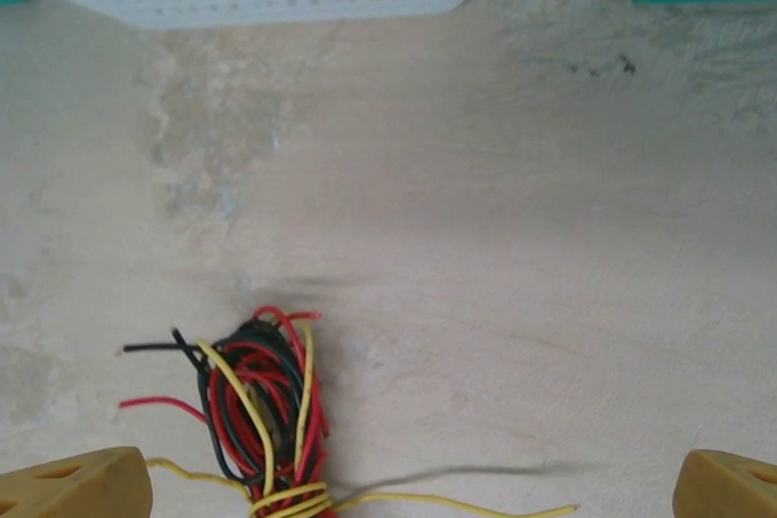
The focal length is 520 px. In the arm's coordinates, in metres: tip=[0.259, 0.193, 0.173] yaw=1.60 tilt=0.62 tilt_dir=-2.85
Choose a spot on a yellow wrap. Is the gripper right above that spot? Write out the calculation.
Yellow wrap: pixel (290, 504)
Where the gripper would land: (475, 399)
Error right in the image ≈ -0.079 m
Error up in the image ≈ -0.045 m
Image right, in the arm's axes = (cos(yaw), sin(yaw)) = (cos(1.60), sin(1.60)) = (-0.029, 1.000)
Image up, in the arm's axes = (-sin(yaw), cos(yaw)) = (-1.000, -0.029)
Move = error right × image right + error up × image up = -0.079 × (-0.029, 1.000) + (-0.045) × (-1.000, -0.029) = (0.047, -0.078) m
Goal = tip + move = (0.259, 0.193) + (0.047, -0.078) = (0.306, 0.115) m
Length of the move = √(0.047² + (-0.078)²) = 0.091 m
Lined up (within 0.02 m)? 0.091 ≥ 0.02, so no
